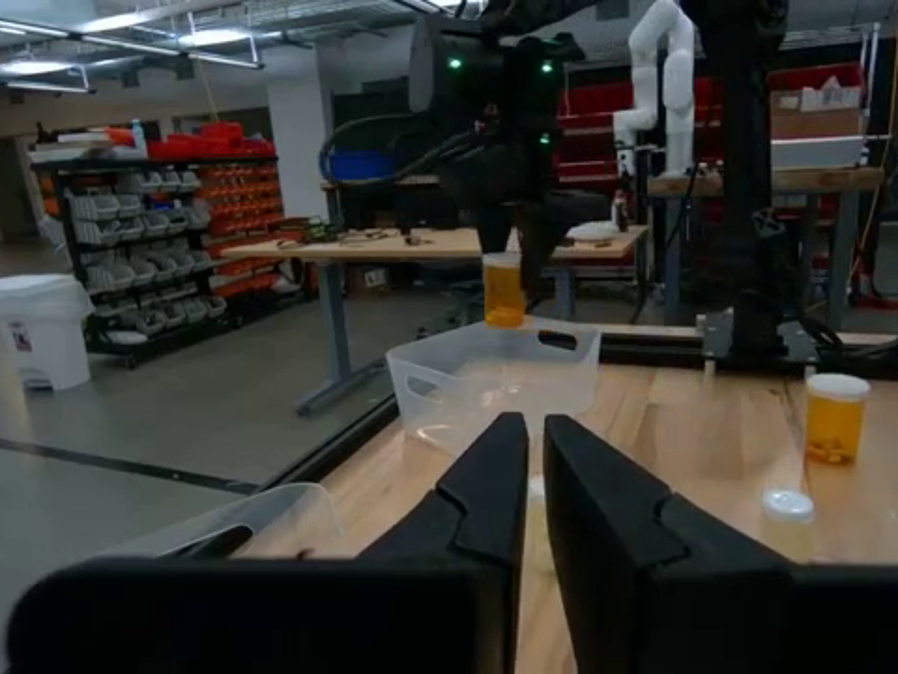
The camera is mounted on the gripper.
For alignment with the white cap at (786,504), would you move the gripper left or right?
Right.

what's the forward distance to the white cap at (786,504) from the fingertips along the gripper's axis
Approx. 0.195 m.

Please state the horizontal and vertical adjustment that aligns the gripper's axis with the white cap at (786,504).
0.158 m right, 0.148 m down.

